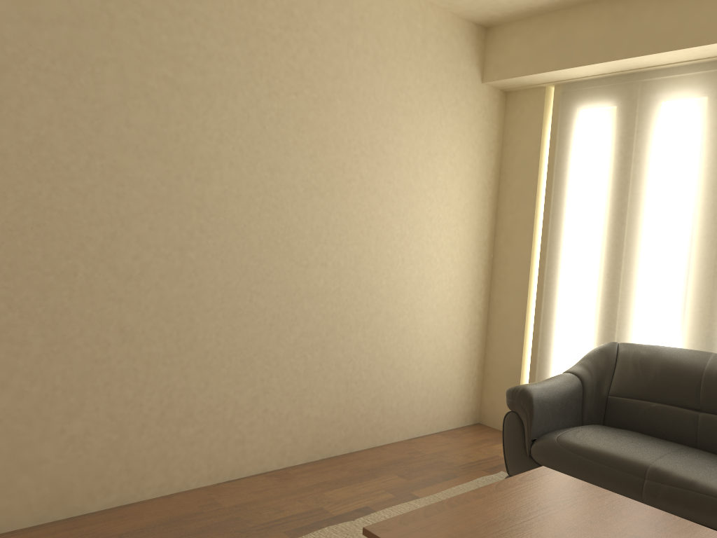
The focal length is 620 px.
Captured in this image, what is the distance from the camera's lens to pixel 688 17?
138 inches

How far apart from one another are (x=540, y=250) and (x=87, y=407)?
316cm

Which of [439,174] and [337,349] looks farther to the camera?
[439,174]

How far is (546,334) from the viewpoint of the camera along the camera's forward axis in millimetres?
4467

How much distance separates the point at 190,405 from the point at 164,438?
203 millimetres

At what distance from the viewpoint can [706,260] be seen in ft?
12.0

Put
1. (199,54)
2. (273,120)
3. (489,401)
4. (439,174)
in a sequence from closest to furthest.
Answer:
(199,54) → (273,120) → (439,174) → (489,401)

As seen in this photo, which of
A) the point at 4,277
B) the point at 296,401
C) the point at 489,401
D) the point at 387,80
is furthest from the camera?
the point at 489,401

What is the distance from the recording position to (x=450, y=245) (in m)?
4.53

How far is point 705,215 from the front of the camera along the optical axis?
368cm

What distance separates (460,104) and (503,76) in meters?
0.36

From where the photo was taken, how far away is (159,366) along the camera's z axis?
10.3 ft

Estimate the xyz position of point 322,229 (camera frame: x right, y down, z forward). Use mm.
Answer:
(-218, -239, 3750)

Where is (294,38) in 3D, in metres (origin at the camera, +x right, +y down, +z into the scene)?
(-0.36, -1.30, 3.50)

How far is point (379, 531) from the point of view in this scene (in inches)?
78.6

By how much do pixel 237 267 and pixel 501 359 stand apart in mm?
2352

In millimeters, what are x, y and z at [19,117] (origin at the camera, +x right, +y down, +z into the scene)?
(-1442, -646, 2644)

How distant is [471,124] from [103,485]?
333 centimetres

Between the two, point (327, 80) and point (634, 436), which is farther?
point (327, 80)

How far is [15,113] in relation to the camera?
2.63 m

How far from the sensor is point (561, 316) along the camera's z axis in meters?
4.38

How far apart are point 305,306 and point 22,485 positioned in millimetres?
1687

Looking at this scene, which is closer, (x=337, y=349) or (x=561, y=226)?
(x=337, y=349)
